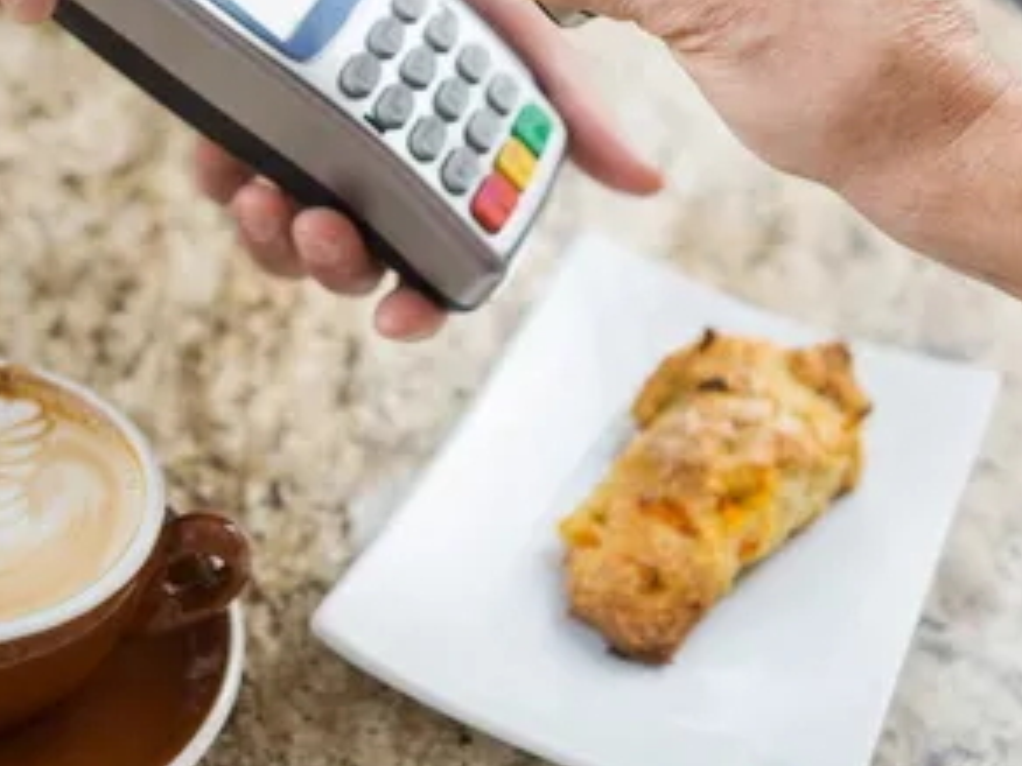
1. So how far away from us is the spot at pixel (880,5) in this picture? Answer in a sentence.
The z-distance from the camera to the spot at pixel (880,5) is 708 millimetres.
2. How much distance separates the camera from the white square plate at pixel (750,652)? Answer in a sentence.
The distance between the lens and the white square plate at pixel (750,652) is 765 millimetres.
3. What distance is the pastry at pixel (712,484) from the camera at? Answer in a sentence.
In camera coordinates, the pastry at pixel (712,484) has a depth of 771 millimetres.
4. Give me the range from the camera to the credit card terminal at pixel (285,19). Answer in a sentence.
The distance from the camera to the credit card terminal at pixel (285,19) comes out to 785 millimetres.
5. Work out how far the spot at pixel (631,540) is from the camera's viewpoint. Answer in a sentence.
The estimated depth of the spot at pixel (631,540) from the camera is 761 millimetres.
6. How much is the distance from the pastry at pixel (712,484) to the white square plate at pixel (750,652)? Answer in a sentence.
The estimated distance from the white square plate at pixel (750,652) to the pastry at pixel (712,484) is 43 millimetres.
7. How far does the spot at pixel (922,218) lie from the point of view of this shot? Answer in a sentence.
In camera coordinates, the spot at pixel (922,218) has a depth of 728 millimetres.
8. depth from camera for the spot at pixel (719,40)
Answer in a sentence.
The spot at pixel (719,40) is at a depth of 709 millimetres.
